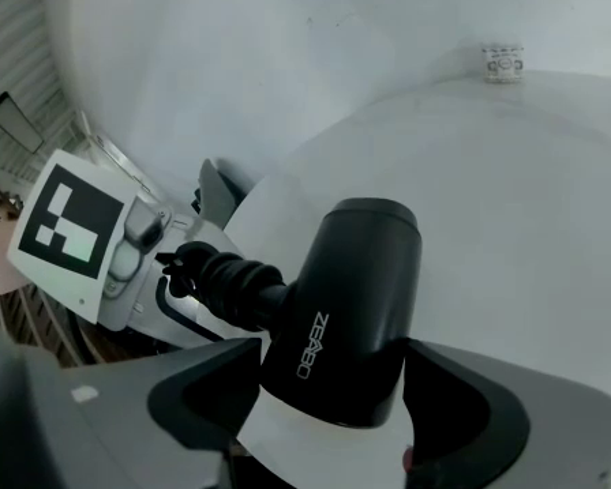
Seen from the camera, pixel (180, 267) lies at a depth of 6.5 inches.
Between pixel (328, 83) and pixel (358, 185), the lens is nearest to pixel (358, 185).
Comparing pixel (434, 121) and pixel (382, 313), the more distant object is pixel (434, 121).
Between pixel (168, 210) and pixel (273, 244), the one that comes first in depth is pixel (168, 210).
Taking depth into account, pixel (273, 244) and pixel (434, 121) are 11.6 inches apart.
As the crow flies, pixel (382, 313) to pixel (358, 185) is 7.3 inches.
